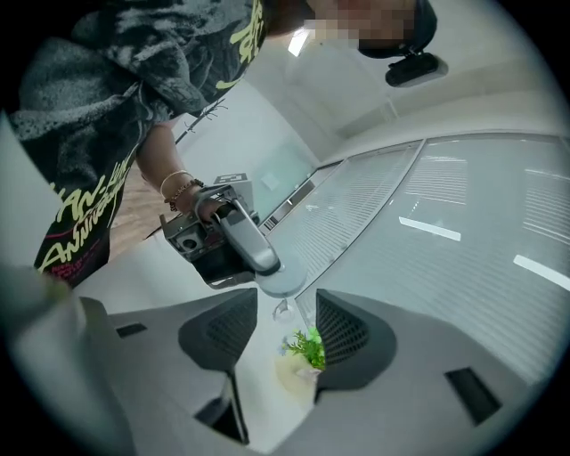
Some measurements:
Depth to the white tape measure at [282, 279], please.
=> 0.12 meters
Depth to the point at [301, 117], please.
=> 2.16 meters
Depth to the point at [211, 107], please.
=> 1.53 meters
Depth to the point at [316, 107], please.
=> 2.15 meters
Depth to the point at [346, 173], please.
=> 1.33 meters
